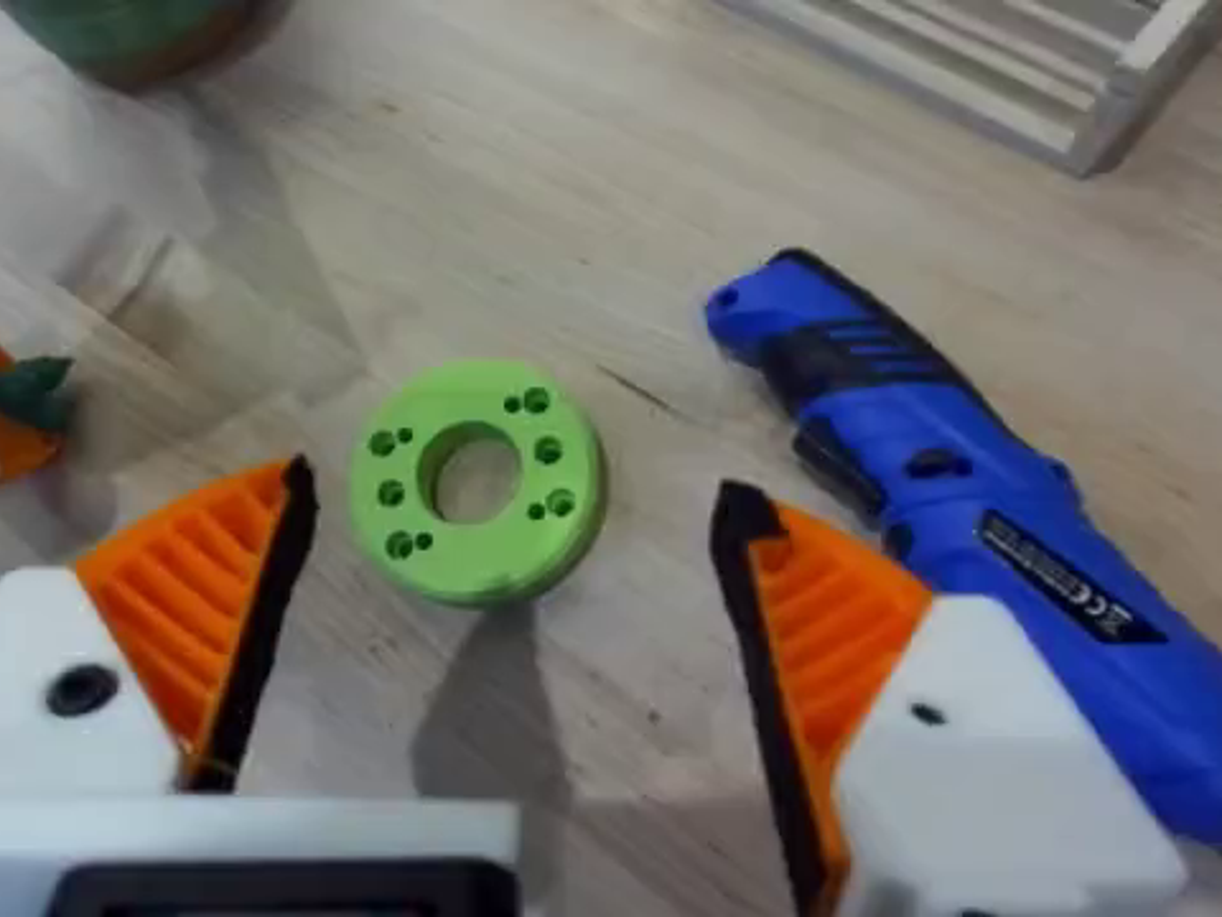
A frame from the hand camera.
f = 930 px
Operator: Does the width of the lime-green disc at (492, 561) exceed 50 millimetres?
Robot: yes
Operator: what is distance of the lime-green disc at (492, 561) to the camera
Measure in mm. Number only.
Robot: 310
